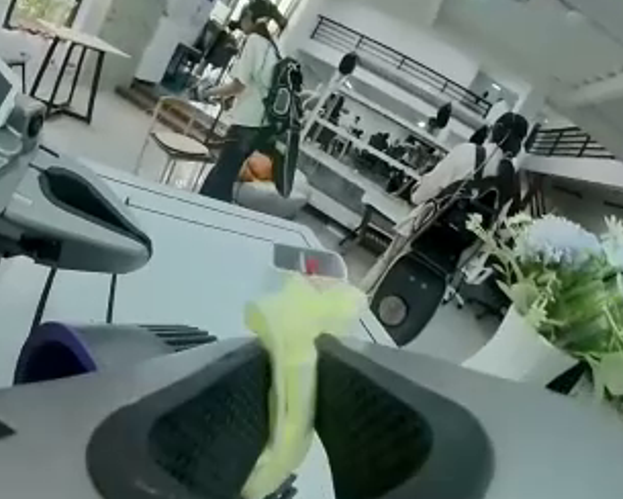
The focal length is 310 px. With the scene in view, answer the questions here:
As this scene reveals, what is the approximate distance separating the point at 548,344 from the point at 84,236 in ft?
1.122

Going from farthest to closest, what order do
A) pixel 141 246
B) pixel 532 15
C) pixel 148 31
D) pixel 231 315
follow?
pixel 148 31 → pixel 532 15 → pixel 231 315 → pixel 141 246

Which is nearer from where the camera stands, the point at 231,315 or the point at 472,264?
the point at 231,315

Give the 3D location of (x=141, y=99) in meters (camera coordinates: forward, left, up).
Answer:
(3.586, 2.366, 2.004)

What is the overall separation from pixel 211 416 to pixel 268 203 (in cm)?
273.8

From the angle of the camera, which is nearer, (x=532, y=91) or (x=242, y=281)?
(x=242, y=281)

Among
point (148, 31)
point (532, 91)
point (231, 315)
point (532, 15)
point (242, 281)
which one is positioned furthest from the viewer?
point (148, 31)

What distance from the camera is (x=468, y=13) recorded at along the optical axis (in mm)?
2543

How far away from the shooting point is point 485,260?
9.918 feet

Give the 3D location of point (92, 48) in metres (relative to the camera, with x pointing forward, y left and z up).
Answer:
(1.848, 1.816, 1.578)

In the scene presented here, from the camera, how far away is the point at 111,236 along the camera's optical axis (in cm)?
18.5

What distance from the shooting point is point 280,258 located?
1.815 feet

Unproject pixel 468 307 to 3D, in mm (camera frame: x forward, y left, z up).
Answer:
(3561, -1865, -739)

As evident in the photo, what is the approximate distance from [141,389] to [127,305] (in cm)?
32.8

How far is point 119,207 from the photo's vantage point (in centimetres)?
21.2

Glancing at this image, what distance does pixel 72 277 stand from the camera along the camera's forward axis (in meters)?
0.329

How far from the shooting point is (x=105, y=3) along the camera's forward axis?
259.1cm

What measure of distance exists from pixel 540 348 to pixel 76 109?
3649 mm

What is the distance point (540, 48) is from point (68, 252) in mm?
3921

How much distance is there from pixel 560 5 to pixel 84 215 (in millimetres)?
2816

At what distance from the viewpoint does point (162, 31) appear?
11.543 ft

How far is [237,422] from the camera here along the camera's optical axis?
9.0 cm

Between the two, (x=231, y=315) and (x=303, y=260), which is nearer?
(x=231, y=315)
